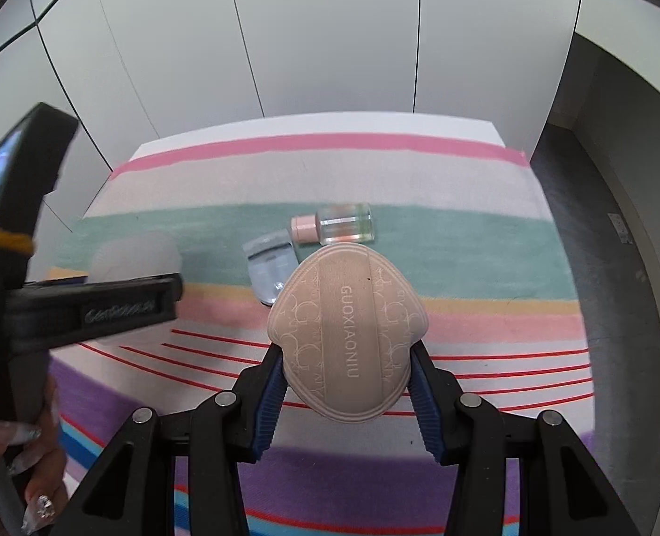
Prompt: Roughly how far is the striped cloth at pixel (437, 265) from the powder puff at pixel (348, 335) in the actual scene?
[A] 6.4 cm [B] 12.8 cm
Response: [B] 12.8 cm

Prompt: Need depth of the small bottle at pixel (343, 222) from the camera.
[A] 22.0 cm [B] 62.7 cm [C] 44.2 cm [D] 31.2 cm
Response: [A] 22.0 cm

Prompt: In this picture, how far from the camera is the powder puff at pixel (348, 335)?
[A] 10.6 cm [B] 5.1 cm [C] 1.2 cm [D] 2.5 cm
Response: [A] 10.6 cm

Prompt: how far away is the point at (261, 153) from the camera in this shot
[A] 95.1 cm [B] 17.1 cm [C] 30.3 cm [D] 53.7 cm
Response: [C] 30.3 cm

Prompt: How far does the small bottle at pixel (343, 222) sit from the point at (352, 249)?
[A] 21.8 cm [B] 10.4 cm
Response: [B] 10.4 cm

